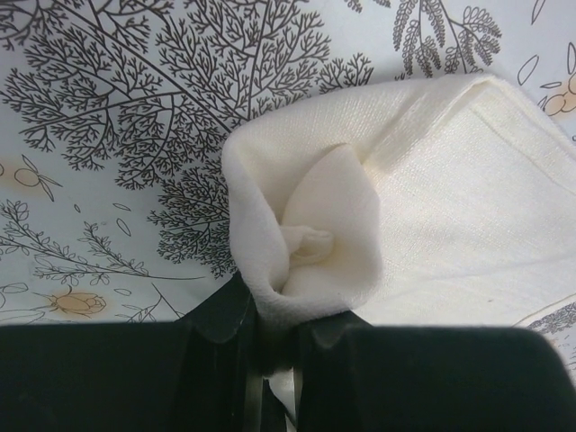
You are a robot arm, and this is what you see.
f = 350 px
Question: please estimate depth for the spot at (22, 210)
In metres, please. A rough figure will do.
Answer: 0.12m

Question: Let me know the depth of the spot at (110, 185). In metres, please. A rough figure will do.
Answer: 0.11m

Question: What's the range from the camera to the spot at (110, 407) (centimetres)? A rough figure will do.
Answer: 3cm

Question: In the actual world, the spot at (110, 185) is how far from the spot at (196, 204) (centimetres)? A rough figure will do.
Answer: 3cm

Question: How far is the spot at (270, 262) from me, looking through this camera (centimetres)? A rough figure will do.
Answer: 11cm

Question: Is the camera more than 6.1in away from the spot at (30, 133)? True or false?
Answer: false

